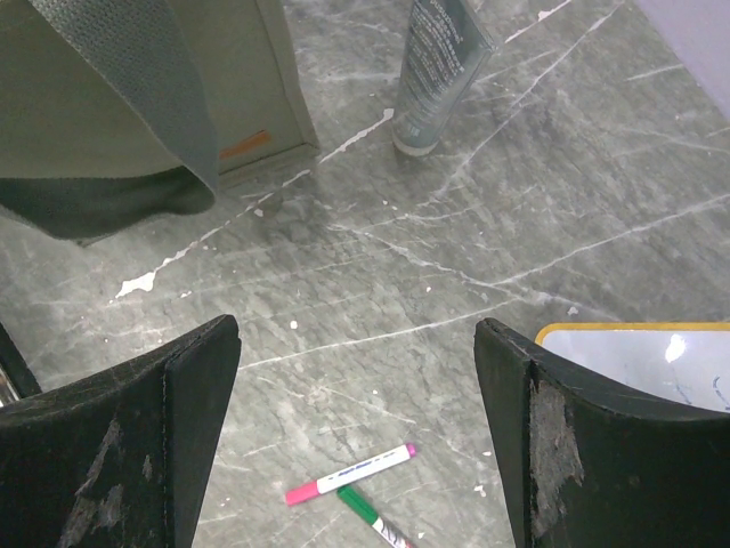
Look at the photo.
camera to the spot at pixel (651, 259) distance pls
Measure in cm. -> That's 43.9 centimetres.
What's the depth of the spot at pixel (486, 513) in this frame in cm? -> 40.8 centimetres, roughly.
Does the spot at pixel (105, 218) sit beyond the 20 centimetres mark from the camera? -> yes
